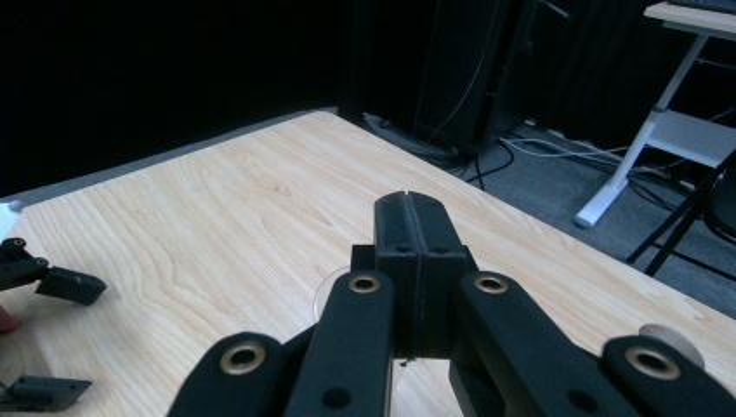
Are the camera and the spot at (410, 397) separated by more than 10 cm?
Answer:
Yep.
i need the depth for the spot at (721, 131)
In cm, please.
Answer:
~136.4 cm.
What is the true 3D distance from the spot at (721, 131) to the spot at (410, 397), in cm?
Answer:
~171.3 cm.
Is the spot at (538, 46) less than 100 cm out from the lens?
Answer:
Nope.
dist the spot at (177, 258) to the spot at (538, 46), in cm?
Answer:
~173.2 cm.
Measure how far the spot at (148, 364) and the spot at (299, 211) are from each other. In cm, please.
Answer:
~20.9 cm.
